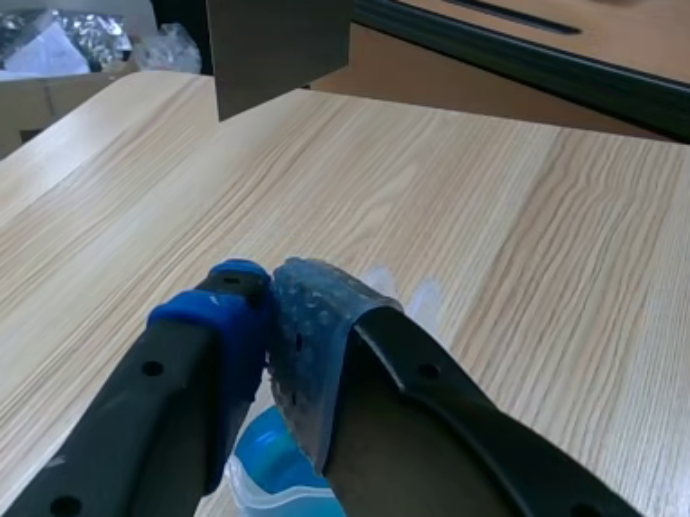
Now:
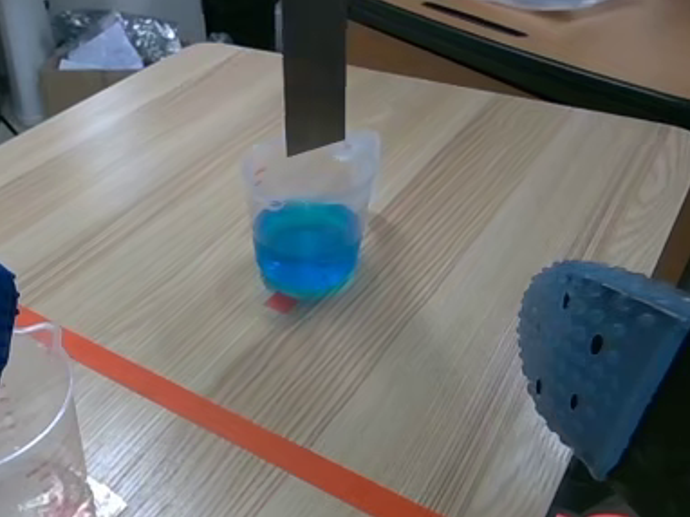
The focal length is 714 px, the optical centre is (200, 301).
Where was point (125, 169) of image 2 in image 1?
[31, 304]
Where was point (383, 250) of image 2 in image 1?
hidden
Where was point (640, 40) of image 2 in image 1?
out of view
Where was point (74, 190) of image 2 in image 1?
out of view
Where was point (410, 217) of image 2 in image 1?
[488, 385]
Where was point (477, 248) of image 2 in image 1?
[617, 451]
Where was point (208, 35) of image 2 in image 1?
[159, 27]
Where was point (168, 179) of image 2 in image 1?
[96, 323]
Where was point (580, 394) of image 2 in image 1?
on the gripper
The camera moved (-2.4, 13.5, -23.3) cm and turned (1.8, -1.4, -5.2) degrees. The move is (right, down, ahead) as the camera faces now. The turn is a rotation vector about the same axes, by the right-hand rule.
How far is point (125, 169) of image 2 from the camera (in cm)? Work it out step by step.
Same point in image 1: (31, 304)
Lens distortion: small
Corrected for the turn = (31, 304) rotated by (-1.8, 1.4, 5.2) degrees = (49, 312)
Shift in y = 312 - 169 = 143 px
Pixels from centre = 312 - 301 = 11 px
Depth = (focal length · move down - pixels from centre · move ahead) / shift = (714 · 13.5 - 11 · (-23.3)) / 143 = (9639 - (-256.3)) / 143 = 9895.3 / 143 = 69.2 cm
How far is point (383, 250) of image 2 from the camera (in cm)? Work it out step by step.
Same point in image 1: hidden, so can't triangulate
Estimated depth ≈ 55.0 cm
